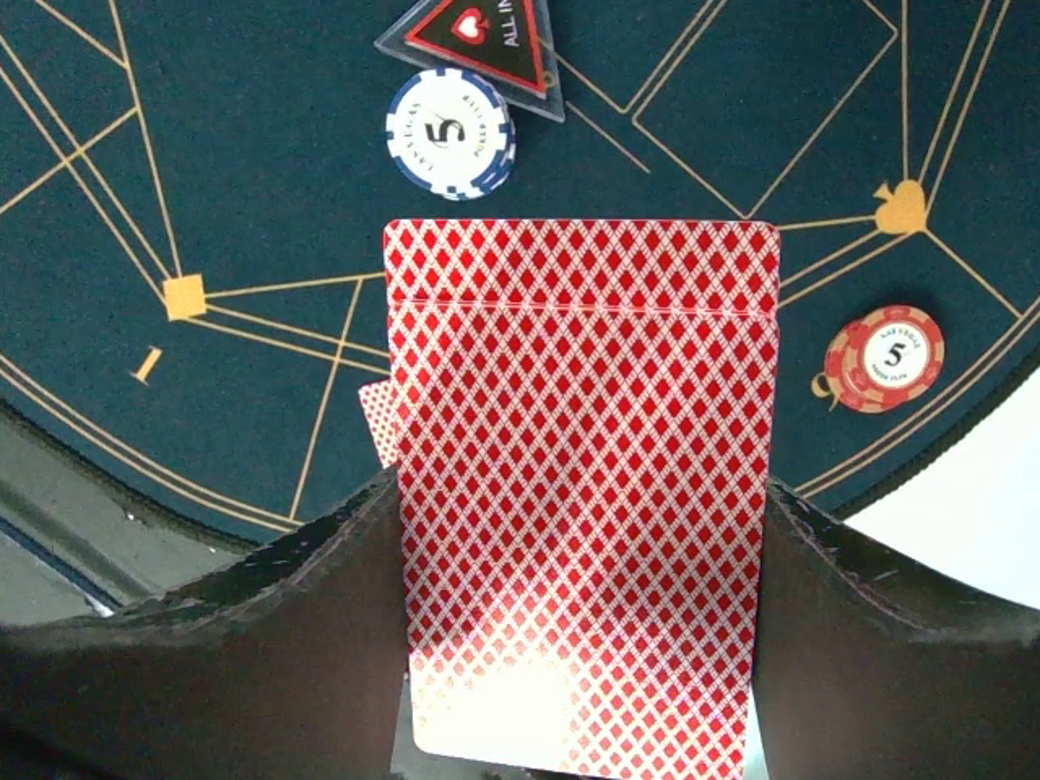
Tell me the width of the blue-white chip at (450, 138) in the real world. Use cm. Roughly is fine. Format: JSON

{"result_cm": 4}

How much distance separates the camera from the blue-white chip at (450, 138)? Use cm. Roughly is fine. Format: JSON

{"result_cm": 23}

